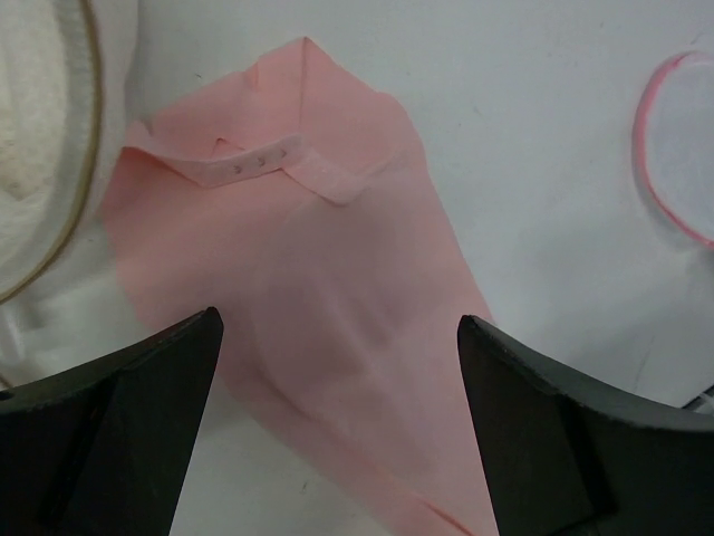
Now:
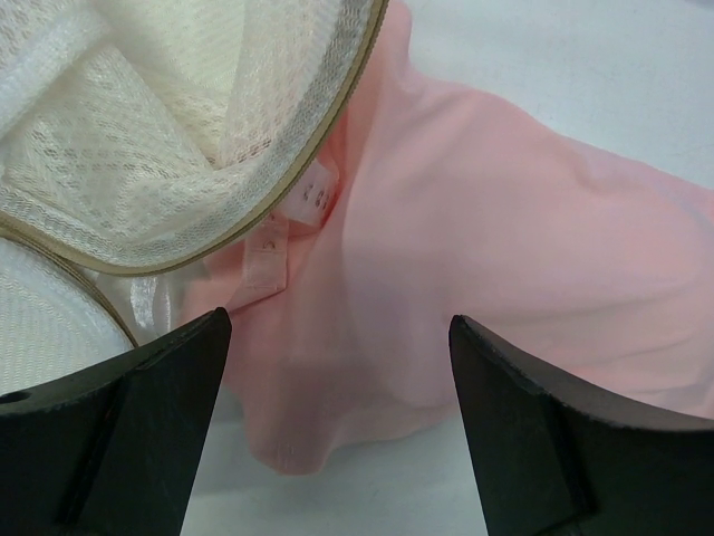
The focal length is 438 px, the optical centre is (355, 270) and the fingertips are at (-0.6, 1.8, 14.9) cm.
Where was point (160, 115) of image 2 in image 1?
out of view
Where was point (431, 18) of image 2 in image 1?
out of view
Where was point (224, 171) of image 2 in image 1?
[25, 202]
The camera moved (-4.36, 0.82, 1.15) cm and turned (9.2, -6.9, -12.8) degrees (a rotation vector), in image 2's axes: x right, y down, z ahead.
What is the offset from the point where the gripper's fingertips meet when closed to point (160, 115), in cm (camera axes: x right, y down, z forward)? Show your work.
Same point in image 1: out of view, so can't triangulate
Estimated depth ~ 13.2 cm
Right of the camera = (x - centre x) * depth / focal length = (160 - 355) * 13.2 / 438 = -5.9 cm
Down from the camera = (y - centre y) * depth / focal length = (115 - 270) * 13.2 / 438 = -4.7 cm
From the fingertips = (right, down, depth) - fingertips = (-5.9, -4.7, 13.2) - (-0.6, 1.8, 14.9) = (-5.3, -6.5, -1.7) cm
Between the fingers? no
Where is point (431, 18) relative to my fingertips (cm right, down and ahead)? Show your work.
Same point in image 1: out of view, so can't triangulate
Estimated depth ~ 19.8 cm
Right of the camera = (x - centre x) * depth / focal length = (431 - 355) * 19.8 / 438 = 3.4 cm
Down from the camera = (y - centre y) * depth / focal length = (18 - 270) * 19.8 / 438 = -11.4 cm
From the fingertips = (right, down, depth) - fingertips = (3.4, -11.4, 19.8) - (-0.6, 1.8, 14.9) = (4.0, -13.2, 4.9) cm
Between the fingers? no
